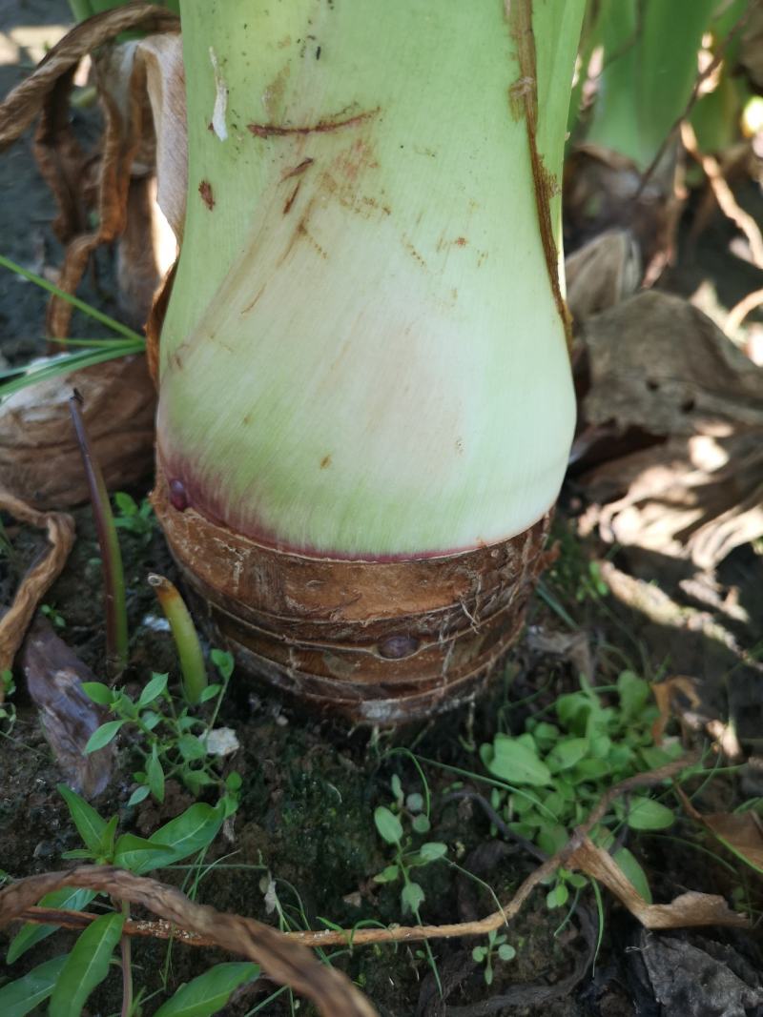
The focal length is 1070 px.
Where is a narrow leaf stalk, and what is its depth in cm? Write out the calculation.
Position in the image: (106, 548)
Edges: (75, 390), (122, 670)
Apparent size = sqrt((122 - 75)^2 + (670 - 390)^2) = 284 px
Physical size ≈ 7.3 cm
Depth = focal length * physical size / apparent size = 1070 * 7.3 / 284 = 27.5 cm
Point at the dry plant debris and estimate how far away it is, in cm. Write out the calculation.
Position in the image: (66, 709)
Edges: (35, 620), (96, 792)
Apparent size = sqrt((96 - 35)^2 + (792 - 620)^2) = 182 px
Physical size ≈ 4.8 cm
Depth = focal length * physical size / apparent size = 1070 * 4.8 / 182 = 28.2 cm
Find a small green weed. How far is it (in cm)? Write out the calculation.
Position in the image: (581, 773)
Edges: (546, 901), (631, 673)
Apparent size = sqrt((631 - 546)^2 + (901 - 673)^2) = 243 px
Physical size ≈ 7.0 cm
Depth = focal length * physical size / apparent size = 1070 * 7.0 / 243 = 30.8 cm
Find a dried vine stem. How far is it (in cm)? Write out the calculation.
Position in the image: (381, 936)
Edges: (0, 925), (743, 921)
Apparent size = sqrt((743 - 0)^2 + (925 - 921)^2) = 743 px
Physical size ≈ 18.6 cm
Depth = focal length * physical size / apparent size = 1070 * 18.6 / 743 = 26.8 cm
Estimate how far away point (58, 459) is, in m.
0.327
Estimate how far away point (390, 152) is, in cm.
22.3
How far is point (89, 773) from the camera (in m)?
0.273
